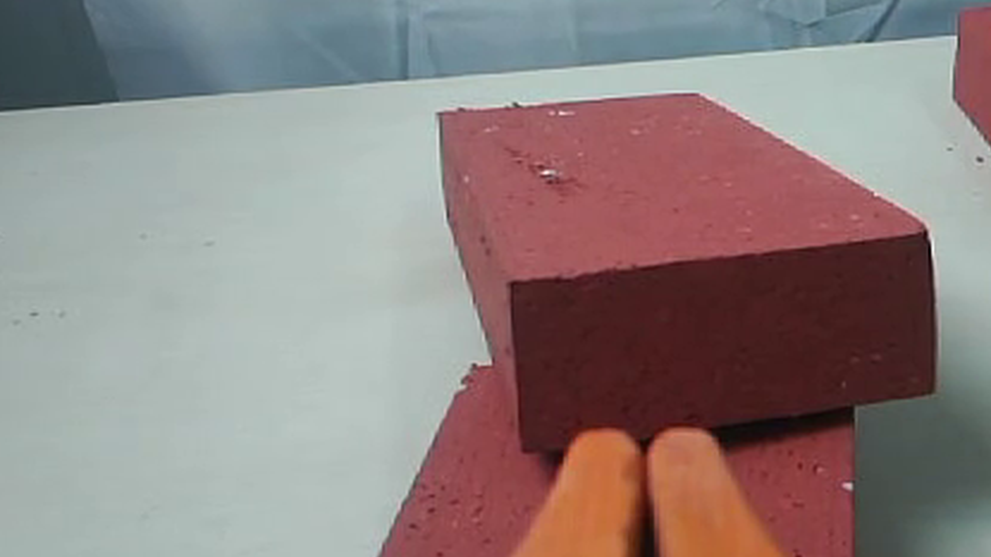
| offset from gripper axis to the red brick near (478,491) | left by 1.6 in, down by 4.0 in |
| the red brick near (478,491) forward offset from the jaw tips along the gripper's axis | 6.1 in |
